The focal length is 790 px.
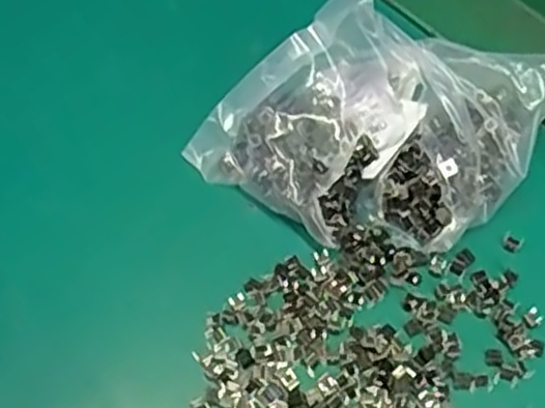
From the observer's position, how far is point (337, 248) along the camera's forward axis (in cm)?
34.9

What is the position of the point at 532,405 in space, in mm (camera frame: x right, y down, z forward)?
(105, 82, 318)

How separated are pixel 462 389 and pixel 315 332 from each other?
2.53 inches

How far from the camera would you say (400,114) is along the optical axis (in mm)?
361

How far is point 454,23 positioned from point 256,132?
0.138 meters

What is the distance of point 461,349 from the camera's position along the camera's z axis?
12.92 inches

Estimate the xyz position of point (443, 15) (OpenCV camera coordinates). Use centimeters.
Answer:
(9.3, -10.2, 42.4)

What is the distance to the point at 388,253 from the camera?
34.9 centimetres

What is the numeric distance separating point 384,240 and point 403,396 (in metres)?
0.070

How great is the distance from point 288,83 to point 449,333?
130 mm

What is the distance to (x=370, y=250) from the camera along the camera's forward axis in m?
0.349

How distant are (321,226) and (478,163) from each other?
76 mm

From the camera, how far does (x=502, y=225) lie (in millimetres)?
355

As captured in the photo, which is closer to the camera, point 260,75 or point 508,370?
point 508,370

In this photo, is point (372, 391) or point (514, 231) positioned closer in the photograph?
point (372, 391)

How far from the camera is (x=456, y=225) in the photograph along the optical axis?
0.347 metres

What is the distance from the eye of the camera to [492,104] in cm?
36.1

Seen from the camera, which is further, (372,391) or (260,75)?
(260,75)

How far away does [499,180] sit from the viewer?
357mm

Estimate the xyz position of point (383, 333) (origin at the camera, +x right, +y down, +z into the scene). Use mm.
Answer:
(47, 55, 331)

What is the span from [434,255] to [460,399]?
0.064 metres
